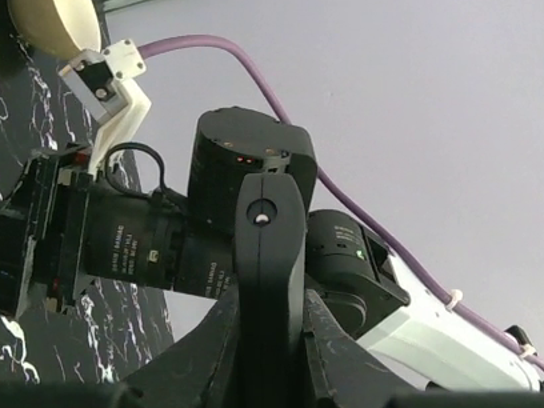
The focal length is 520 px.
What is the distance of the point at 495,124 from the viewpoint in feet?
2.79

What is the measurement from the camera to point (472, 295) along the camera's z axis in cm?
83.7

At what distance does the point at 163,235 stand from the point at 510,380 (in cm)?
28.6

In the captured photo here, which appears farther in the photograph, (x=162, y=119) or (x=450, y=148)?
(x=162, y=119)

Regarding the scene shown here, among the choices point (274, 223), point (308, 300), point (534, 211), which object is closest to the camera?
point (274, 223)

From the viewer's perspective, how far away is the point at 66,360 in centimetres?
49.7

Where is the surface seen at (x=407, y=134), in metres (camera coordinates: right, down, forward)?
(0.225, -0.116, 0.869)

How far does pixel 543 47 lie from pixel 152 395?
37.36 inches

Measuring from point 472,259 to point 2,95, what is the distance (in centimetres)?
70.5

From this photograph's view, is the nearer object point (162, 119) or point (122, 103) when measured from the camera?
point (122, 103)

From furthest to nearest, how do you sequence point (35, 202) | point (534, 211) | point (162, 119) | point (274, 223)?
point (162, 119)
point (534, 211)
point (35, 202)
point (274, 223)

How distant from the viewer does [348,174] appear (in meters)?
0.88

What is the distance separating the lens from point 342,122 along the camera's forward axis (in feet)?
2.90

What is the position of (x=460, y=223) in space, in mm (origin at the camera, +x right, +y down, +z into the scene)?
(310, 32, 848)

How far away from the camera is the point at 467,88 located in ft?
2.83

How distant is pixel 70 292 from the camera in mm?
304

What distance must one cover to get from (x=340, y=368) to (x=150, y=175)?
831mm

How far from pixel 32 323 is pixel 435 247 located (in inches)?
24.49

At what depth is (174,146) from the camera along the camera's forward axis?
2.971 ft

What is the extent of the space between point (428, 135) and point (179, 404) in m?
0.85

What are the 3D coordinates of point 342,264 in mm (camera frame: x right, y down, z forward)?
(43, 38, 320)

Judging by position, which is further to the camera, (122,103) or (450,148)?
(450,148)

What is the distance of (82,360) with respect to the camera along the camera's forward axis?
20.68 inches
